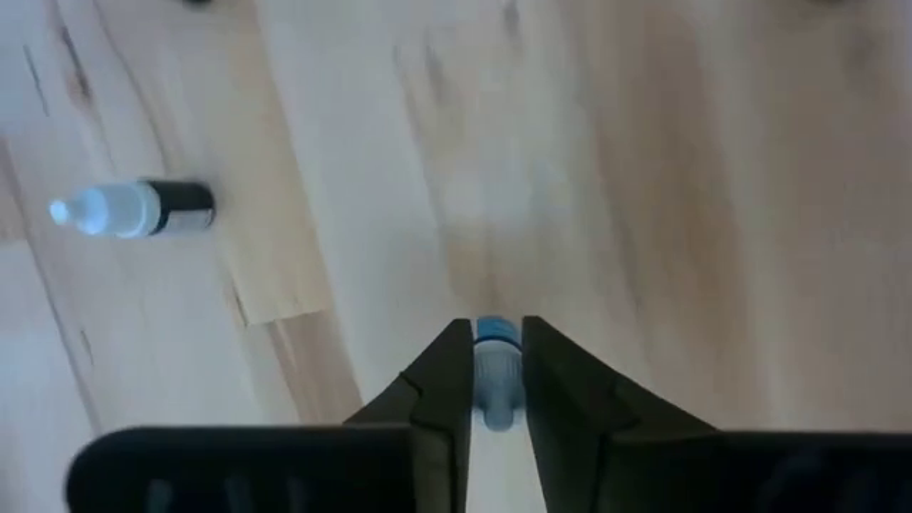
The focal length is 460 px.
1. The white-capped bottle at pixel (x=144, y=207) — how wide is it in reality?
Approx. 17 millimeters
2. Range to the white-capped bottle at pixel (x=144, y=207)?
Approx. 142 millimeters
